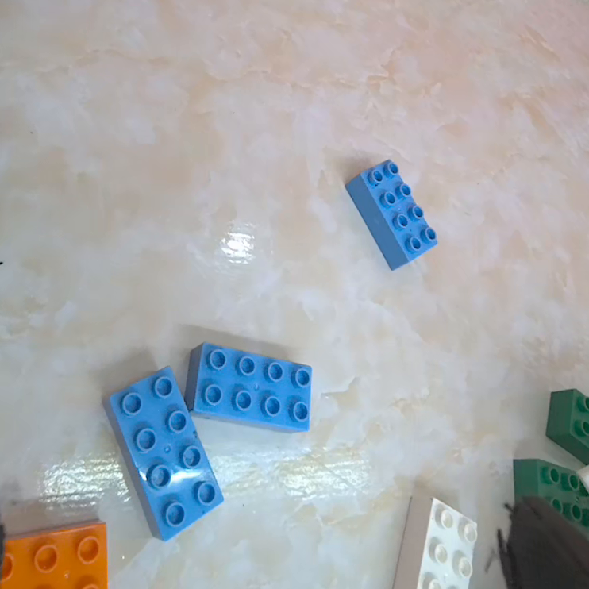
The blue brick at 170,475 — how wide is it in reality? In meters, please. A rough figure will do. Format: JSON
Answer: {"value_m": 0.03}
How far into the scene is the orange brick at 54,577, counting from the camera? In meters, please. A rough figure will do. Format: JSON
Answer: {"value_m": 0.21}
